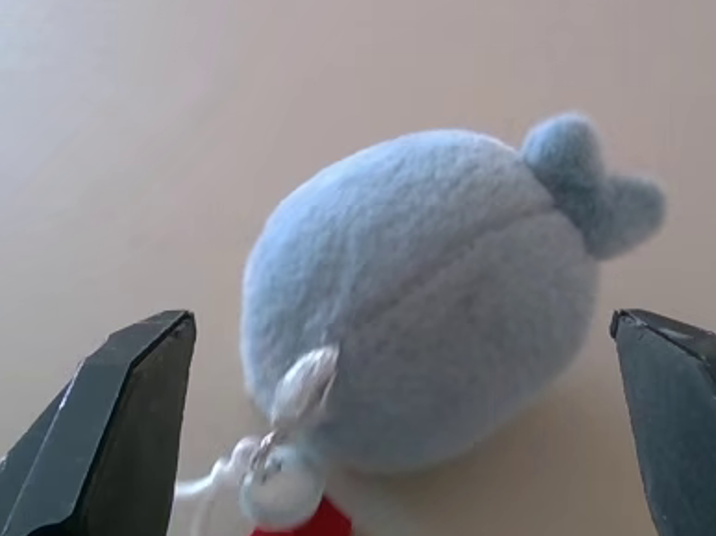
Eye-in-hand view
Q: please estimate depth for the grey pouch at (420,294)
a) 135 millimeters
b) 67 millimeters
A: a)
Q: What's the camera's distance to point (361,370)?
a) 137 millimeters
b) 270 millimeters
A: a)
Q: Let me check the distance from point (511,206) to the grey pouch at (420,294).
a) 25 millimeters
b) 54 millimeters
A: a)
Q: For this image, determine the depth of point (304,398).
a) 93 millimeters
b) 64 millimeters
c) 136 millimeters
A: c)
